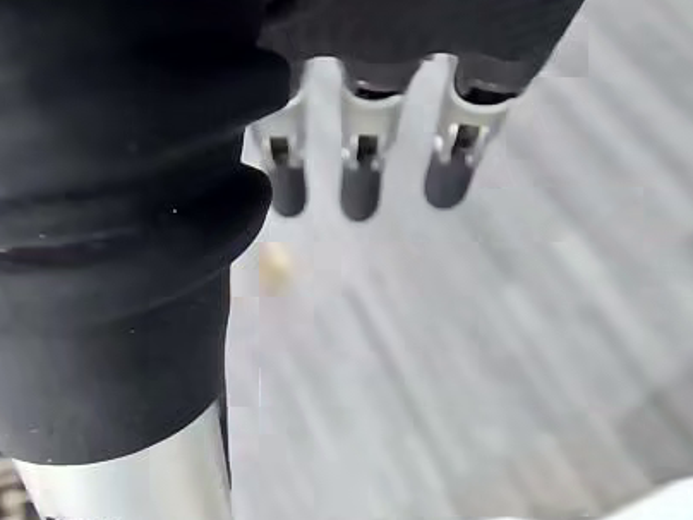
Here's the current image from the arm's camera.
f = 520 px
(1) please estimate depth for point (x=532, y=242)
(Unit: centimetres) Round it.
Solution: I'd say 74 centimetres.
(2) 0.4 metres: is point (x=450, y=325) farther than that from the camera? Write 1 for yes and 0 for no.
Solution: 1
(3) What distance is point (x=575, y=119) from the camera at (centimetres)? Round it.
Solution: Roughly 69 centimetres.
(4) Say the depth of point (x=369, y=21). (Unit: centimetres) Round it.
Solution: That's 7 centimetres.
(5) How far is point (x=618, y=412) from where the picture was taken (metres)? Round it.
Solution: Somewhere near 0.64 metres.
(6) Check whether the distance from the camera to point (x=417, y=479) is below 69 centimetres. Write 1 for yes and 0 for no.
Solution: 0
